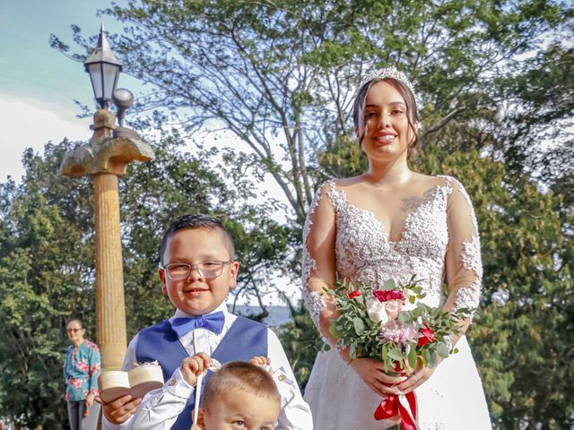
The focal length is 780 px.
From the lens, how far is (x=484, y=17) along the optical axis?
15719 mm

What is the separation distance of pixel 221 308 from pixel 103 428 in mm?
599

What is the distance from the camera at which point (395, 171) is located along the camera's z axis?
380cm

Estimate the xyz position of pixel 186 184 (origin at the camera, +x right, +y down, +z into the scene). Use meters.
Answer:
(-2.40, -0.74, 18.48)

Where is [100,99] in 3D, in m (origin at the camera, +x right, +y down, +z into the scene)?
(-1.96, -1.21, 8.12)

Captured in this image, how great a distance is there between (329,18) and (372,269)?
44.9 feet

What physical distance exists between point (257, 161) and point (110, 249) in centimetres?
917

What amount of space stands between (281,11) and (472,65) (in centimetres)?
435

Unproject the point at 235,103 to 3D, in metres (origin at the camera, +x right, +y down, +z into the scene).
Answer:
(-1.23, -2.66, 18.47)

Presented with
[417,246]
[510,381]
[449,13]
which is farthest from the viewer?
[449,13]

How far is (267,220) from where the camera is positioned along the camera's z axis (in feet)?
57.1

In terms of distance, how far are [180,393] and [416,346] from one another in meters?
1.01

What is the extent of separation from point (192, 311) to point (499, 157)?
15.0 m

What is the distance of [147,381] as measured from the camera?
2.53 metres

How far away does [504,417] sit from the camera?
14.3 metres

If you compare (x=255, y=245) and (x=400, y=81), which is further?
(x=255, y=245)

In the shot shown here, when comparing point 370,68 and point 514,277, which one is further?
point 370,68

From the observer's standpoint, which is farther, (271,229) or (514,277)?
(271,229)

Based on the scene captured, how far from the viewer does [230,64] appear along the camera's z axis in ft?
59.9

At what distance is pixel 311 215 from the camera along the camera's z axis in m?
3.84

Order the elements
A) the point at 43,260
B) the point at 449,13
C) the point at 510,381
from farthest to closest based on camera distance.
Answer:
the point at 43,260, the point at 449,13, the point at 510,381

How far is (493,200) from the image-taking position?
13.6 m

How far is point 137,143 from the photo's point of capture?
8.03 m
